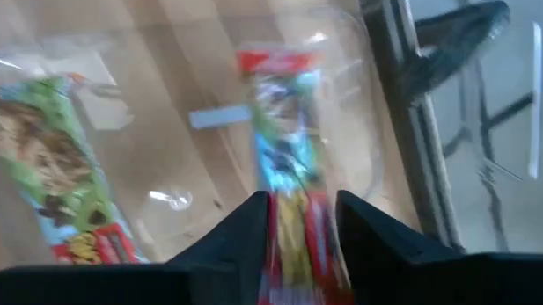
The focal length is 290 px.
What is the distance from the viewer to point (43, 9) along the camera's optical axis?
5.36 inches

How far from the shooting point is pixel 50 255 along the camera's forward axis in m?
0.152

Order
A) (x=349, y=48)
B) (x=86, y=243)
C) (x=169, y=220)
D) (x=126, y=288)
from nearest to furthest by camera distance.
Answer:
(x=126, y=288) → (x=86, y=243) → (x=169, y=220) → (x=349, y=48)

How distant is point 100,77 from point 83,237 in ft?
0.269

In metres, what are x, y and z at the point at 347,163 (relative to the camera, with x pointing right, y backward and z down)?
(0.057, -0.214, 0.008)

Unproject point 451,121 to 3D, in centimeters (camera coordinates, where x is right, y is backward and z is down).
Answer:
(14.4, -22.7, -2.5)

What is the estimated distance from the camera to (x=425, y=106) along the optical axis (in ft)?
0.669

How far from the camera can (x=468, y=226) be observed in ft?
0.842

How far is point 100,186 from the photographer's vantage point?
0.147 metres

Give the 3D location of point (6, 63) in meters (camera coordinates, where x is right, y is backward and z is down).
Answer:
(-0.124, -0.134, -0.042)

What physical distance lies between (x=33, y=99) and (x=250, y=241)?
131mm

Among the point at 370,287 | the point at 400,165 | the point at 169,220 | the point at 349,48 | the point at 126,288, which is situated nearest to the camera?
the point at 126,288

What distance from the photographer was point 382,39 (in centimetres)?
20.2

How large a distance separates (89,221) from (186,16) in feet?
0.395

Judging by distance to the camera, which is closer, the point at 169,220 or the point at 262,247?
the point at 262,247

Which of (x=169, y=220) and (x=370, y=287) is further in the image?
(x=169, y=220)

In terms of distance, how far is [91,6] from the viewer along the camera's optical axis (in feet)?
0.468

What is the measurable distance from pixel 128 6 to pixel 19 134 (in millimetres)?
81

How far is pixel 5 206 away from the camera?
14.2 centimetres

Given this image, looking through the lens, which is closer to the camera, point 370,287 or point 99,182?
point 370,287

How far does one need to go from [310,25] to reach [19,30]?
0.506ft

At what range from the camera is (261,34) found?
175 millimetres

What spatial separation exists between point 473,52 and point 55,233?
261 mm
